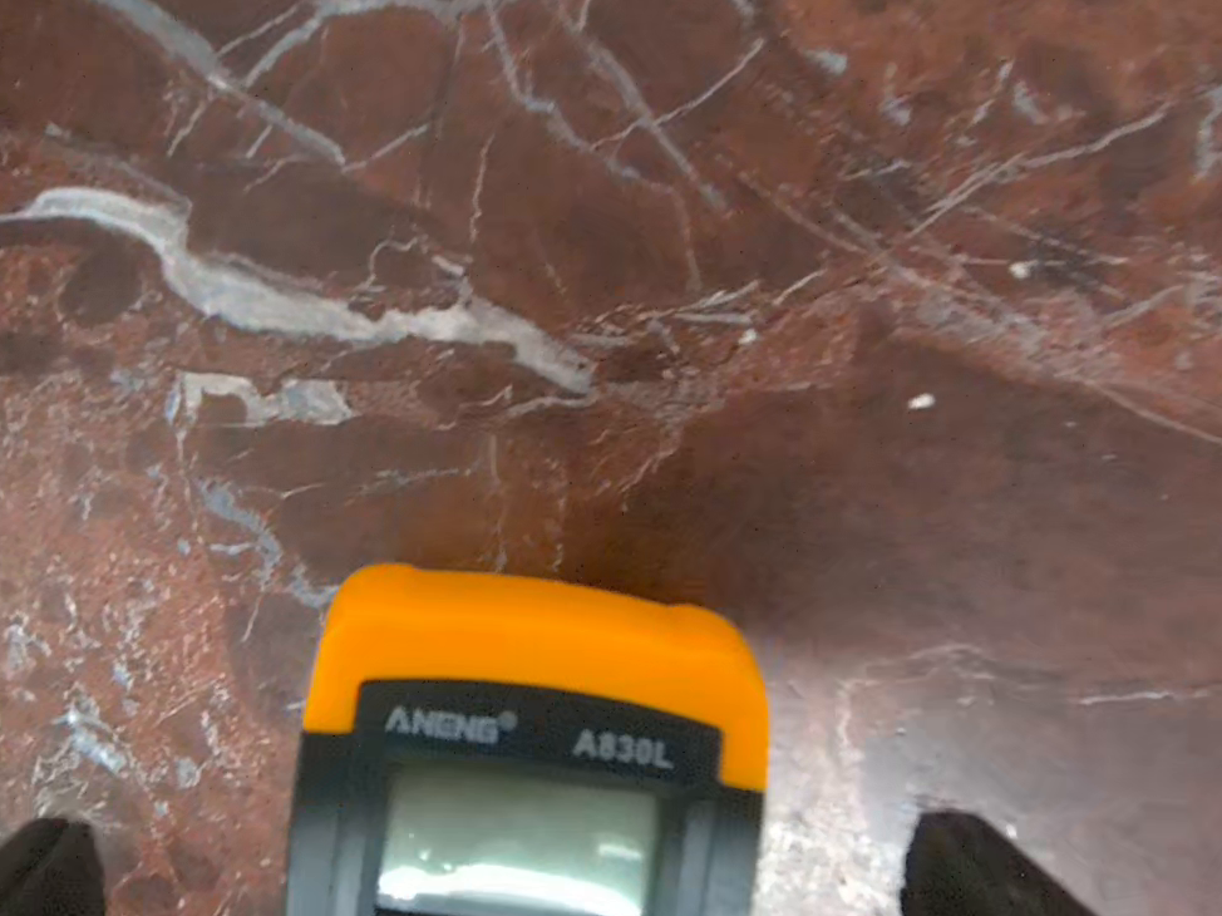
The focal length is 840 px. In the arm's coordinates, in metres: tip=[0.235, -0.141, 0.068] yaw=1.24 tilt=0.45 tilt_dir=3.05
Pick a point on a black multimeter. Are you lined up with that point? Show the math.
Black multimeter: pixel (533, 759)
Where the gripper would land: (518, 758)
Offset right in the picture ~ 0.002 m
Offset up in the picture ~ 0.000 m
Picture right, in the arm's axes = (cos(yaw), sin(yaw)) = (cos(1.24), sin(1.24)) = (0.325, 0.946)
Picture up, in the arm's axes = (-sin(yaw), cos(yaw)) = (-0.946, 0.325)
Move = offset right * picture right + offset up * picture up = 0.002 * (0.325, 0.946) + 0.000 * (-0.946, 0.325) = (0.001, 0.002) m
Goal = tip + move = (0.235, -0.141) + (0.001, 0.002) = (0.236, -0.139) m
Distance to move = sqrt(0.001**2 + 0.002**2) = 0.002 m
Lined up (within 0.02 m)? 0.002 < 0.02, so yes
